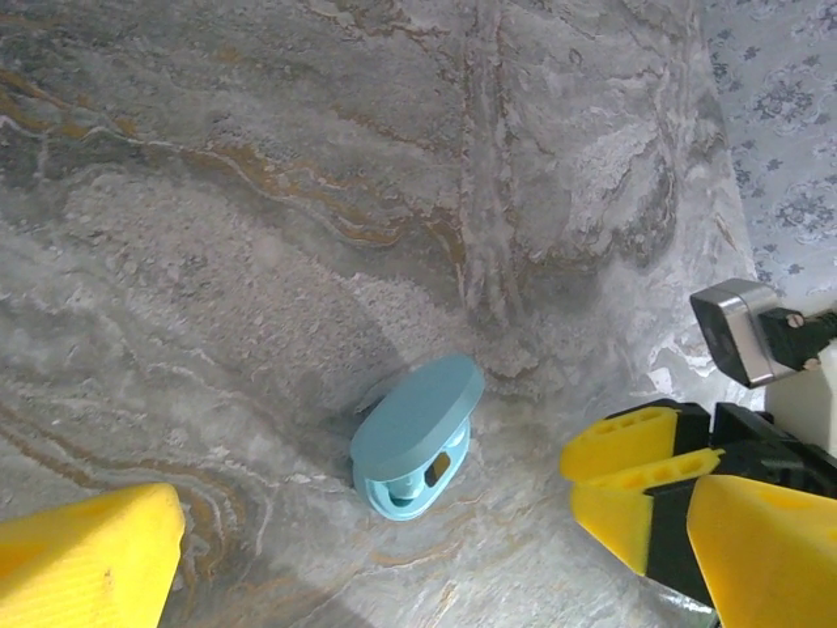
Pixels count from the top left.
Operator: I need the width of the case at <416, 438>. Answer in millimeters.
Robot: 67mm
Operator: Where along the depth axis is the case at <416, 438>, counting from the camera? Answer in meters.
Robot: 0.173m
